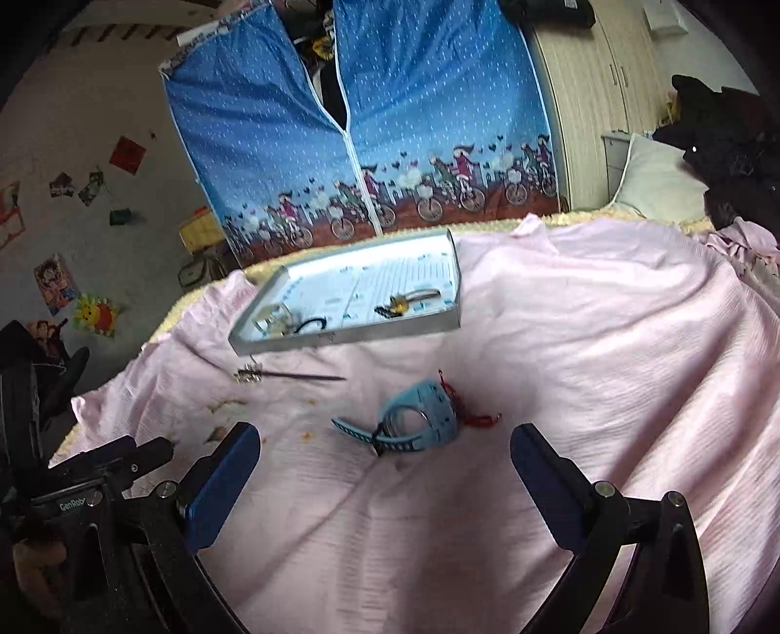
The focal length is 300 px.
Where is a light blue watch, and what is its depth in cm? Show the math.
Location: (424, 414)
Endpoints: (363, 442), (455, 403)
Apparent size = √((455 − 363)² + (442 − 403)²) = 100 px
Real size ≈ 8.2 cm
Depth = focal length × real size ÷ apparent size = 300 × 8.2 ÷ 100 = 24.6 cm
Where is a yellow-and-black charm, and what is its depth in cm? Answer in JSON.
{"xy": [396, 306], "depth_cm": 39.4}
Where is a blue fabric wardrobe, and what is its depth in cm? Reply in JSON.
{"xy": [365, 122], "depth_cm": 89.0}
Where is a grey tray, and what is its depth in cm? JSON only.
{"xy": [350, 337], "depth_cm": 37.3}
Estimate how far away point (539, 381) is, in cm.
24.6
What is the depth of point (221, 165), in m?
1.040
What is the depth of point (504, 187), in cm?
97.8
